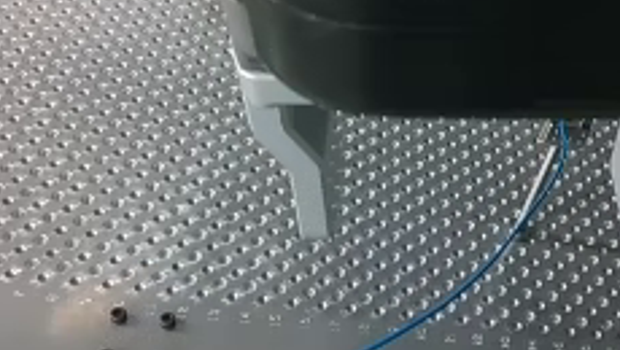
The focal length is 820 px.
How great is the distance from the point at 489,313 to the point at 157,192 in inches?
10.13

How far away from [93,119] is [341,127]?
7.64 inches

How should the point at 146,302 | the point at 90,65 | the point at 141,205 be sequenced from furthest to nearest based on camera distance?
1. the point at 90,65
2. the point at 141,205
3. the point at 146,302

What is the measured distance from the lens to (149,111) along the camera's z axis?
0.680 metres

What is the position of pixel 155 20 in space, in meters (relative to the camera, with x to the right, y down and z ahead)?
(-0.137, -0.139, 0.761)

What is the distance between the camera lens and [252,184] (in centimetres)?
63.7

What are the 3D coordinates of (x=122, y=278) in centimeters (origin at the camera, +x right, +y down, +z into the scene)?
(-12.3, 6.9, 56.6)

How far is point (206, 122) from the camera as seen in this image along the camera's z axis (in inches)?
26.71

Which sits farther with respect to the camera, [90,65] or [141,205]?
[90,65]

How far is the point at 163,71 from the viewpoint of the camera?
0.714m

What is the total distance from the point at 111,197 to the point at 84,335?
0.377ft

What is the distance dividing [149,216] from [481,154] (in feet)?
0.905

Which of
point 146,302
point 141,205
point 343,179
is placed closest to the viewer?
point 146,302

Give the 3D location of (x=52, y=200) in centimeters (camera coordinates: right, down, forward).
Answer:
(-17.8, 1.8, 60.6)

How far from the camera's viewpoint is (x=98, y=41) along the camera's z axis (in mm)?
730

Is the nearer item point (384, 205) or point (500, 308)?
point (500, 308)

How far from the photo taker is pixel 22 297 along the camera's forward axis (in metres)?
0.548

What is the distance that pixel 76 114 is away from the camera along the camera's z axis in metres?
0.667

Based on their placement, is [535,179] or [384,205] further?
[535,179]

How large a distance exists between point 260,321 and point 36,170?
0.203 metres

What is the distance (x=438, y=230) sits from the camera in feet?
2.046

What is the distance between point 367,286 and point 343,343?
5.0 centimetres

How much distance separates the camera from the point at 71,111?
0.670 meters
